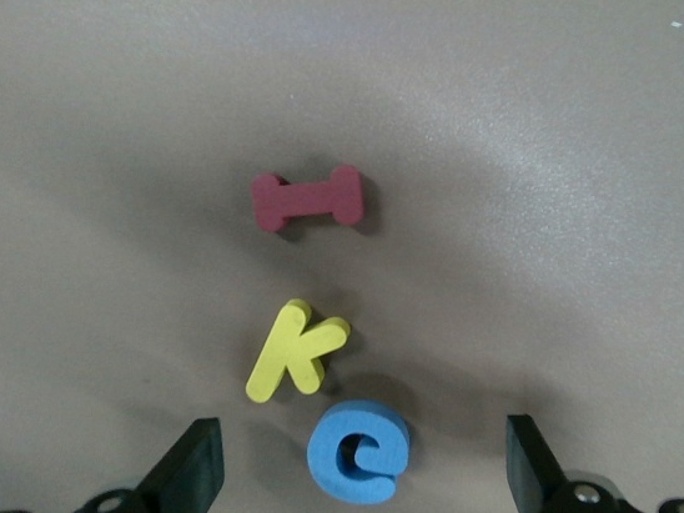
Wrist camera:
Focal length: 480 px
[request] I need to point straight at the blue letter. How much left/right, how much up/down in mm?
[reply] 2 millimetres right, 8 millimetres down
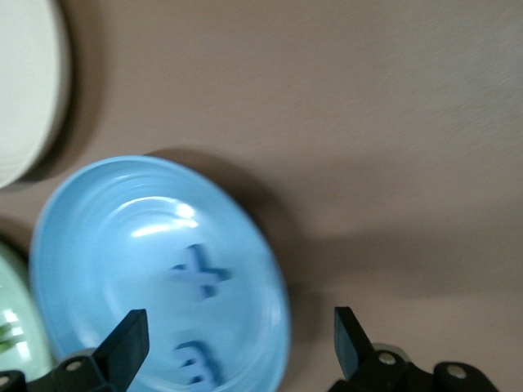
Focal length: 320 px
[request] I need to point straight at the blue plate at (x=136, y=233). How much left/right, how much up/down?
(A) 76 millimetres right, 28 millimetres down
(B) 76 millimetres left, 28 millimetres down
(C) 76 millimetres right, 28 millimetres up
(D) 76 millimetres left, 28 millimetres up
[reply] D
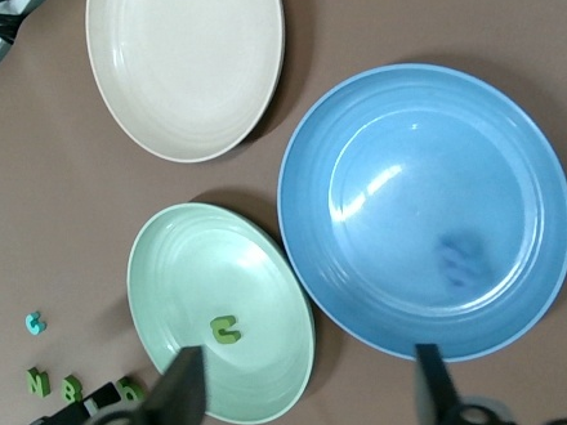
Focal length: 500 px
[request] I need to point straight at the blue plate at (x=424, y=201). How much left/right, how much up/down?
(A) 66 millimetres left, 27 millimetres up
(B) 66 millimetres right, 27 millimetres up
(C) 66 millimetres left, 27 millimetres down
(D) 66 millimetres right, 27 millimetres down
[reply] B
